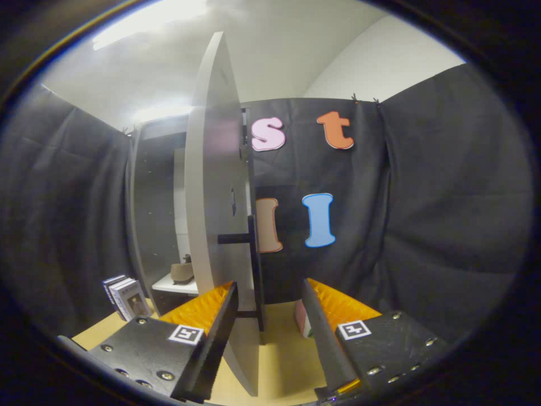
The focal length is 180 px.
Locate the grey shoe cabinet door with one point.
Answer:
(210, 186)

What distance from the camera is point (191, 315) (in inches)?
3.41

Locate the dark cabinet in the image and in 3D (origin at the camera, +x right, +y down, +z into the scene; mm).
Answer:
(155, 209), at (-419, 23, 580)

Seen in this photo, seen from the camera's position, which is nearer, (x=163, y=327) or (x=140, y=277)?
(x=163, y=327)

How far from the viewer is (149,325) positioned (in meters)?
0.058

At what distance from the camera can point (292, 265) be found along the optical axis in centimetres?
97.0

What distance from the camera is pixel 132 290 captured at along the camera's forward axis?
570 mm

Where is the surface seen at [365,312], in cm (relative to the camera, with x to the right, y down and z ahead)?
(5.9, 7.6, 8.3)

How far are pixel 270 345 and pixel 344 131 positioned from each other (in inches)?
50.50

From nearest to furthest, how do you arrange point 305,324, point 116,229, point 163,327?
1. point 163,327
2. point 305,324
3. point 116,229

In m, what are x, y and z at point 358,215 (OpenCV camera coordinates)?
(0.476, 0.072, 0.924)

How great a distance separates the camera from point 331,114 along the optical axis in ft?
3.143

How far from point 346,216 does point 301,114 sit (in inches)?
28.65

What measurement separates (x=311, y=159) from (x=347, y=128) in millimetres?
337

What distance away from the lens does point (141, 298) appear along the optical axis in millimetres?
612

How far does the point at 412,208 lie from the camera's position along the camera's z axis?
0.727 m

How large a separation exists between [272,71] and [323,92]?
707mm

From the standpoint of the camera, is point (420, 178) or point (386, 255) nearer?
point (420, 178)

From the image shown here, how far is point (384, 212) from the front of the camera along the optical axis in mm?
907

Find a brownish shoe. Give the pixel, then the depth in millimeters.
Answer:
[181, 272], 494 millimeters

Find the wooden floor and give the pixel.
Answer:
(281, 361)
